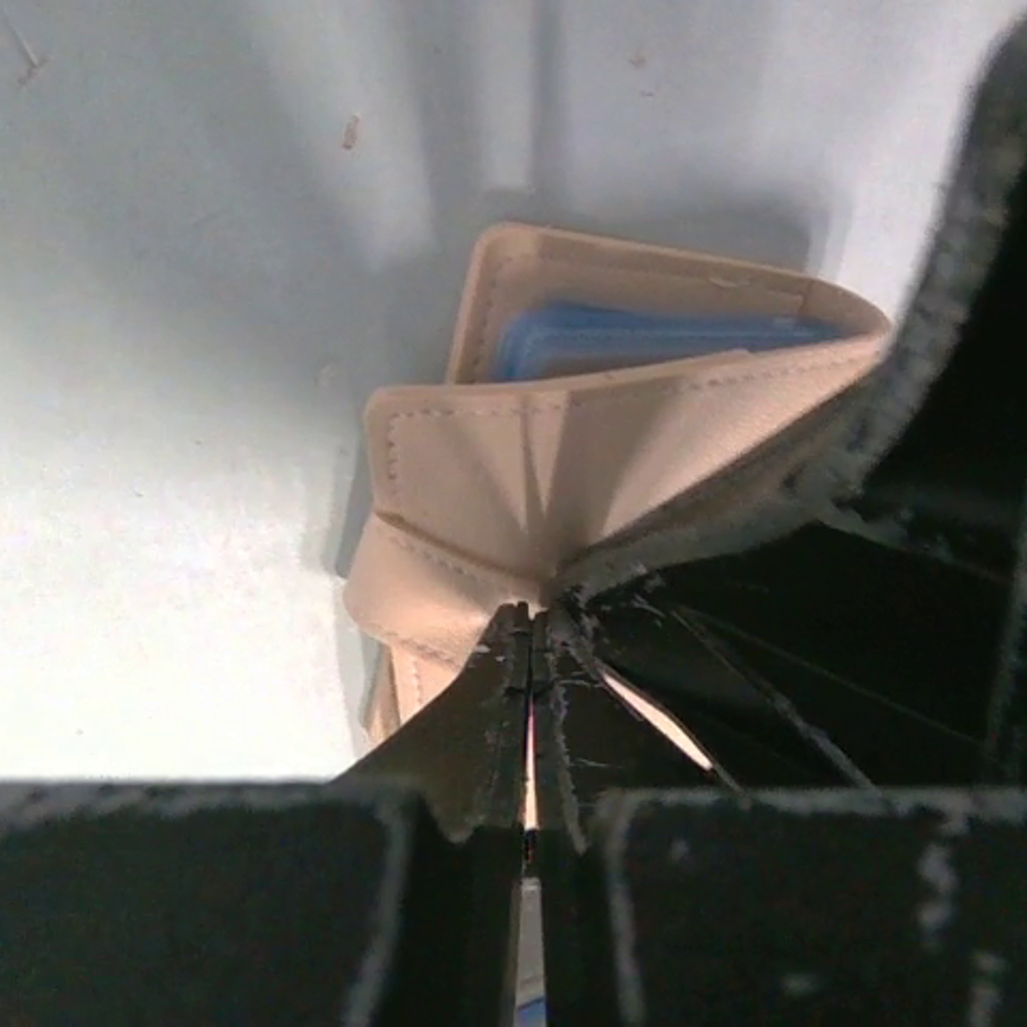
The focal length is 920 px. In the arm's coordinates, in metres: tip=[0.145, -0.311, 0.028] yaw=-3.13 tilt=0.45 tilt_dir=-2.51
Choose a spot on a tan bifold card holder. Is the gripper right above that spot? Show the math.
Tan bifold card holder: pixel (520, 469)
Spot straight below the gripper: (492, 559)
Error right in the picture ≈ 0.000 m
Error up in the picture ≈ 0.028 m
Picture right, in the arm's axes = (cos(yaw), sin(yaw)) = (cos(-3.13), sin(-3.13)) = (-1.000, -0.012)
Picture up, in the arm's axes = (-sin(yaw), cos(yaw)) = (0.012, -1.000)
Move = error right × picture right + error up × picture up = 0.000 × (-1.000, -0.012) + 0.028 × (0.012, -1.000) = (0.000, -0.028) m
Target = tip + move = (0.145, -0.311) + (0.000, -0.028) = (0.145, -0.339) m
Distance to move = √(0.000² + (-0.028)²) = 0.028 m
Lined up (within 0.02 m)? 0.028 ≥ 0.02, so no
